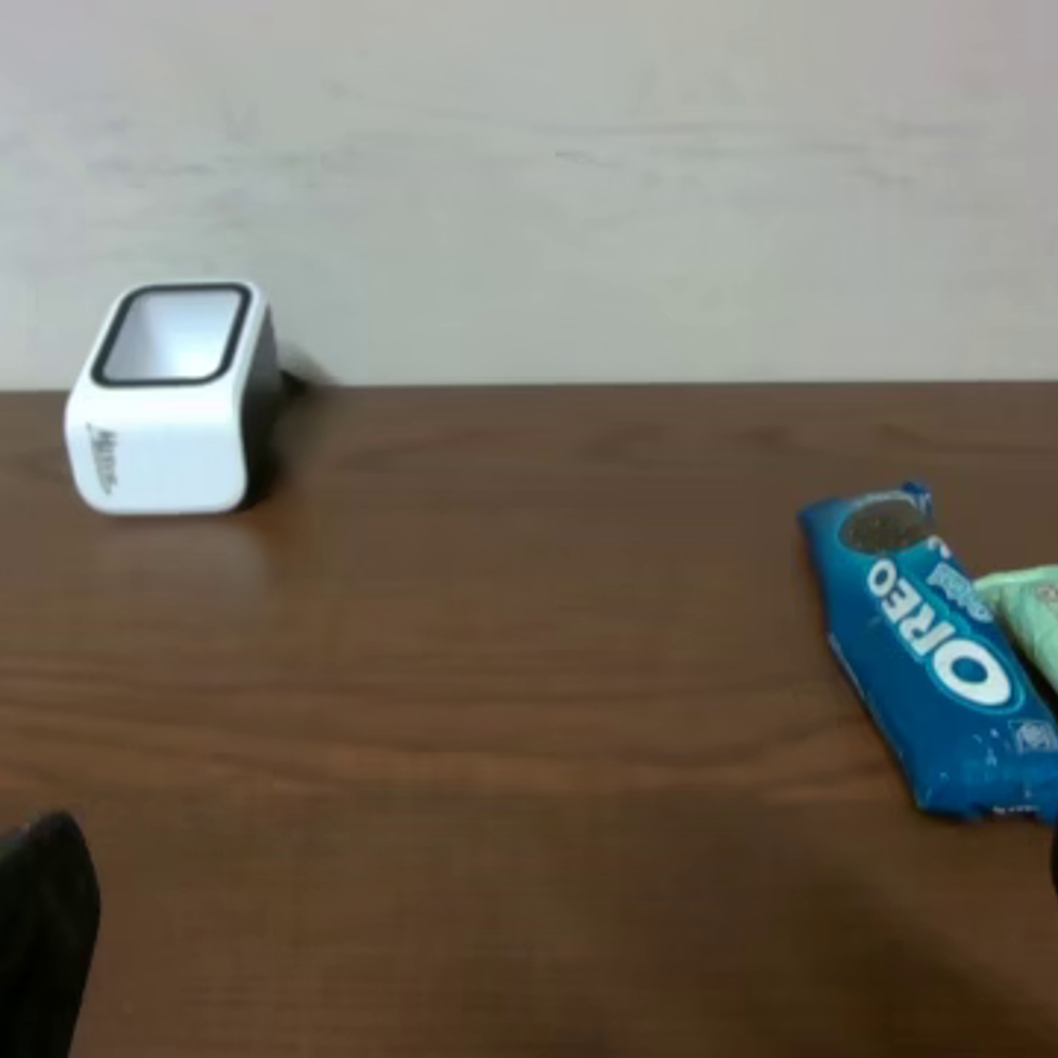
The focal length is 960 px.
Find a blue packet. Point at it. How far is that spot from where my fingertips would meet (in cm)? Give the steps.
Where the fingertips would meet: at (545, 875), depth ≈ 9.5 cm
Blue packet: at (918, 642), depth ≈ 33.8 cm
Ahead = object depth - fingertip depth = 33.8 - 9.5 = 24.3 cm
Right of the fingertips ≈ 13.2 cm
Down from the fingertips ≈ 0.7 cm
Distance = √(ahead² + right² + down²) = √(24.3² + 13.2² + 0.7²) = 27.7 cm
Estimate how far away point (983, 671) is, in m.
0.32
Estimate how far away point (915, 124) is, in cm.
53.0
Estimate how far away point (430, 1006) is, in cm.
25.8
